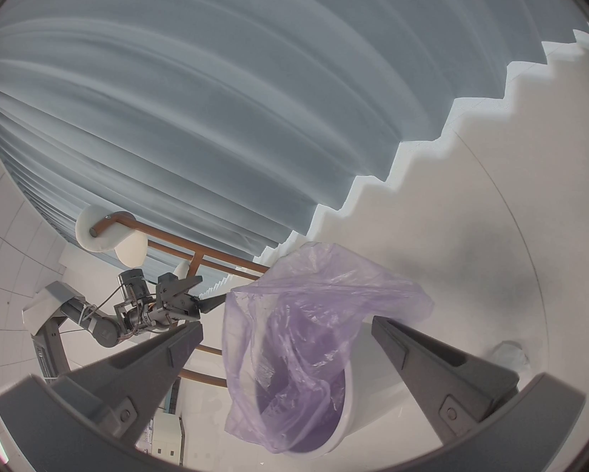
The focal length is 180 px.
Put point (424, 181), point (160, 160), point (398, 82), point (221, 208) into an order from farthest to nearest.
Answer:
point (221, 208) > point (160, 160) > point (424, 181) > point (398, 82)

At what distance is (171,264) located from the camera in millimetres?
1518

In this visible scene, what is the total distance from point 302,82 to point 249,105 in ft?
0.56

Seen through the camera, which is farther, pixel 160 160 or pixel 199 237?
pixel 199 237

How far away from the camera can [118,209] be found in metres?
0.77

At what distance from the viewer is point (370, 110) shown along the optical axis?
0.38 m

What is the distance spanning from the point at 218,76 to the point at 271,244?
0.74 metres

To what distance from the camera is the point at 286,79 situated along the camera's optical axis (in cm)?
30.4

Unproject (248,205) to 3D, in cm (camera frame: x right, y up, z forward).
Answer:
(-16.3, 10.9, 64.0)

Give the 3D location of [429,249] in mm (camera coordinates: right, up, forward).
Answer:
(283, -29, 339)

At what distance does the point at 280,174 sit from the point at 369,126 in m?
0.28

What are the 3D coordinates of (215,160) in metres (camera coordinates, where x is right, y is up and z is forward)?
(-0.261, 0.250, 0.556)

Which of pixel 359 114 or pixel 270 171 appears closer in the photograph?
pixel 359 114

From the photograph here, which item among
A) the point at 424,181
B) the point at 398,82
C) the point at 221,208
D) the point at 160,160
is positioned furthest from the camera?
the point at 221,208

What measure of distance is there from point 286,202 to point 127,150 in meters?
0.60

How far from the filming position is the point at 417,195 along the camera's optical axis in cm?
40.2

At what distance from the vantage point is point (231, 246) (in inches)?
40.44

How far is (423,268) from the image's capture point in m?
0.34

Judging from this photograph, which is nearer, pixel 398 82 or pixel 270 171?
pixel 398 82

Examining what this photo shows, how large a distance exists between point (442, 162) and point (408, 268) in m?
0.27

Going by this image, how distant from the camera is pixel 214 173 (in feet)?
1.85

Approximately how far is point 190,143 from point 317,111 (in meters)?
0.42

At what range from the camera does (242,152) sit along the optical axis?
48.4 centimetres
